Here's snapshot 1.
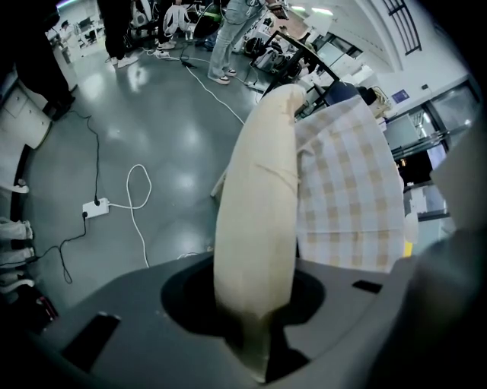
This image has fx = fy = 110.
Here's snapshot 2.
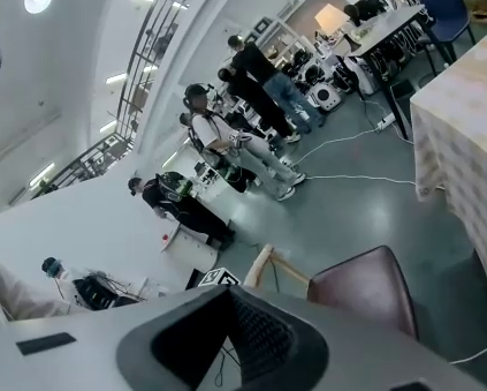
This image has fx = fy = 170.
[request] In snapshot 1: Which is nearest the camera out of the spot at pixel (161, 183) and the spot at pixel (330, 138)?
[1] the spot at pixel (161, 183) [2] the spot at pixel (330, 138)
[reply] [2]
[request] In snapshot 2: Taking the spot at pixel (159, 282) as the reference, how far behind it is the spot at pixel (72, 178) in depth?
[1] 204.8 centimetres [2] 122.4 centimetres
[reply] [2]
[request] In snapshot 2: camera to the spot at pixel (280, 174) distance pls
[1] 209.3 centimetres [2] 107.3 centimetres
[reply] [1]
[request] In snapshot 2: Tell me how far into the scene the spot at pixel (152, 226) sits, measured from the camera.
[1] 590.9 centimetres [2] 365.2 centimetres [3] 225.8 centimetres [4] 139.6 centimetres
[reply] [3]
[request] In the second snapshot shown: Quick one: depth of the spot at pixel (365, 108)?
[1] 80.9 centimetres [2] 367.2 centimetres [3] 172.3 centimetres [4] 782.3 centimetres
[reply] [3]
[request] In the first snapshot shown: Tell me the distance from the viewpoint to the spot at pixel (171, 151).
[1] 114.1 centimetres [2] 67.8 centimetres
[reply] [2]
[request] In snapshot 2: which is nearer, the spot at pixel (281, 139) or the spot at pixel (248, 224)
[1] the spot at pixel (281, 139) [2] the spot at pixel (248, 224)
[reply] [2]
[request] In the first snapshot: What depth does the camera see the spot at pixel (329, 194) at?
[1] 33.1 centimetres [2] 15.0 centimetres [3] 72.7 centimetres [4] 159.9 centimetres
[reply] [1]
